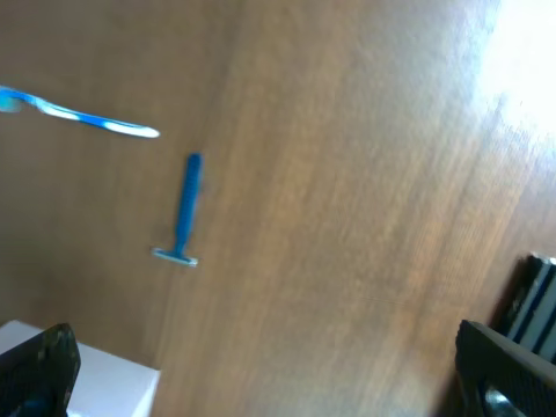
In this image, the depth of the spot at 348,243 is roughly 14.8 in.
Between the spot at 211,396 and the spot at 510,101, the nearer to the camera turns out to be the spot at 510,101.
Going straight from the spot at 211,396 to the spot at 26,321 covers 9.4 in.
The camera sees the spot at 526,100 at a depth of 13.1 in.
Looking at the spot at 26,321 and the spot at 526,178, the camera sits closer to the spot at 526,178.
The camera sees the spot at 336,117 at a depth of 13.7 in.
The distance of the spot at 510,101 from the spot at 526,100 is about 0.5 in.
